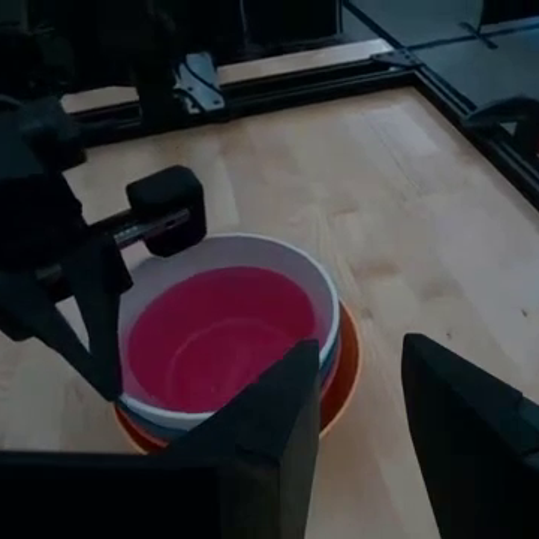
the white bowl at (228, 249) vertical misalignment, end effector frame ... down: 4.7 centimeters
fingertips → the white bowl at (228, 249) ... 24.3 centimeters
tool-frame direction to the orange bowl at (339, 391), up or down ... down
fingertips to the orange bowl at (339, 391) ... 19.7 centimeters
